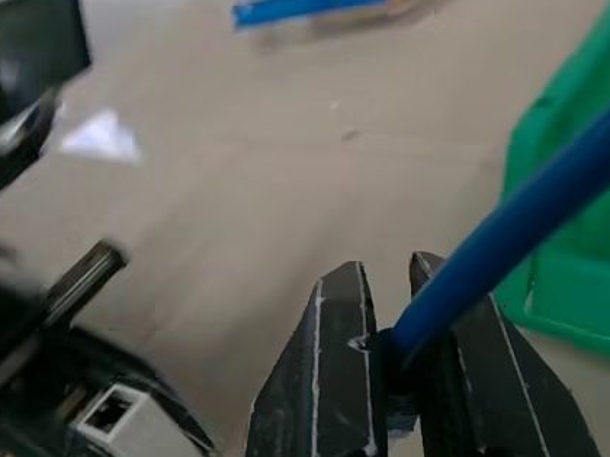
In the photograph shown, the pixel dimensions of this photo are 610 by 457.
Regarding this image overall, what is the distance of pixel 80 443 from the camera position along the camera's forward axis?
16.3cm

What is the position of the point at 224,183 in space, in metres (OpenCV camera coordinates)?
(-0.054, -0.031, 0.393)

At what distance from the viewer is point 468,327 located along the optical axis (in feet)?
0.234

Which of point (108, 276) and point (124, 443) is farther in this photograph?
point (108, 276)

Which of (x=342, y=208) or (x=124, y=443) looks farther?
(x=342, y=208)

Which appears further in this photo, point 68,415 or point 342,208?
point 342,208

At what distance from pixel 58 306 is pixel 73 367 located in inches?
0.88

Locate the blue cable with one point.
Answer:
[603, 144]

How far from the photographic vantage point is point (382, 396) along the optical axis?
63 mm

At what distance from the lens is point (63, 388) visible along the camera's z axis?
18.6cm

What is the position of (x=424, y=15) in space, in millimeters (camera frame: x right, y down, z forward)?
(104, -185, 487)

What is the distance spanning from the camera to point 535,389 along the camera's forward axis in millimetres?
63

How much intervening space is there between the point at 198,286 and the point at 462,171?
0.155m

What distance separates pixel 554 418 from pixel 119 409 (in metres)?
0.139

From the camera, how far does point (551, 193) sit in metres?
0.054

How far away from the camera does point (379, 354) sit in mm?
68

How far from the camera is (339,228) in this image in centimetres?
30.6

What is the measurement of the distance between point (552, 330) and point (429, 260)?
0.435ft
